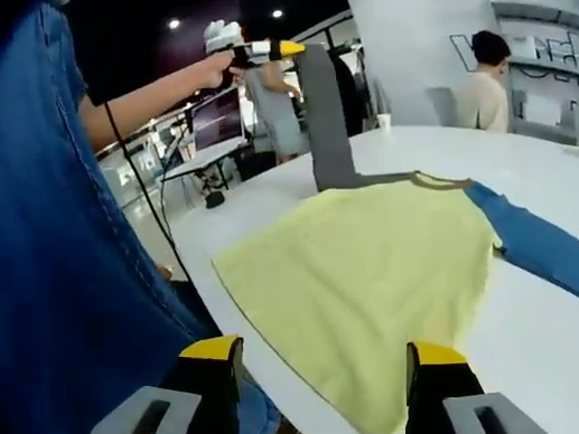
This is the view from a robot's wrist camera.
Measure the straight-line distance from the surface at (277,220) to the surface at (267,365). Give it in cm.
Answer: 29.3 centimeters
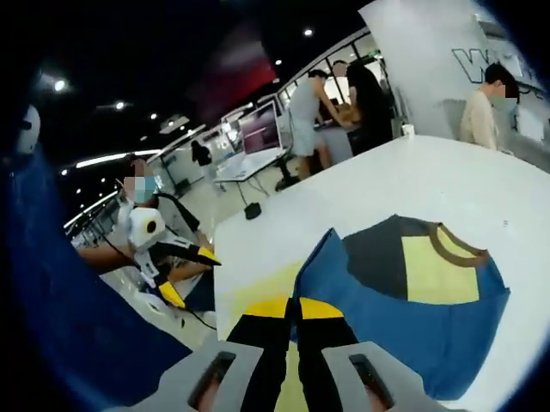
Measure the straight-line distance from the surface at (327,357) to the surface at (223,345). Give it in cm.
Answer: 4.2 centimeters
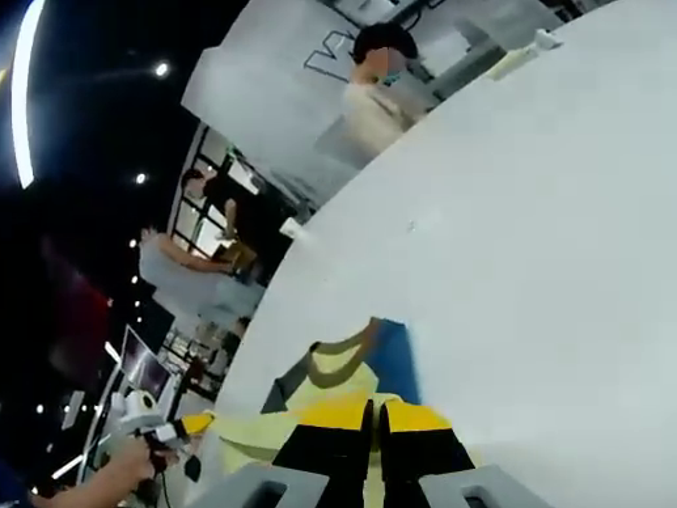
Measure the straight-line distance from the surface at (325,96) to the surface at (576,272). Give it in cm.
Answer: 267.9 centimeters
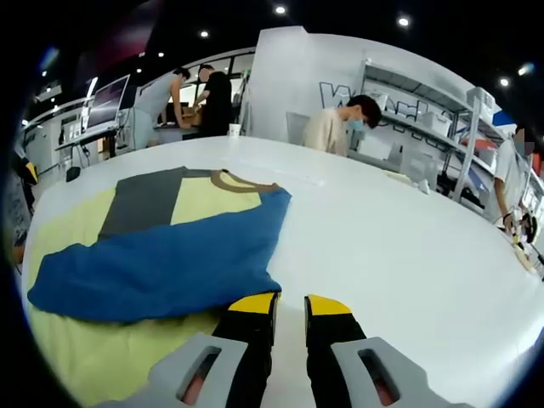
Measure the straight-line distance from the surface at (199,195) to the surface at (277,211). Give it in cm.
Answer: 12.9 centimeters
